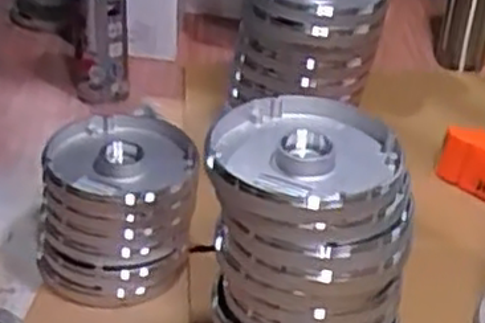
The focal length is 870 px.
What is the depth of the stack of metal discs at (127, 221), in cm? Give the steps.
Edge pixels: (115, 113), (115, 308)
True span ≈ 18.6 cm
Span in pixels = 308 − 113 = 195 px
Distance = focal length × true span ÷ span in pixels = 870 × 18.6 ÷ 195 = 83.0 cm
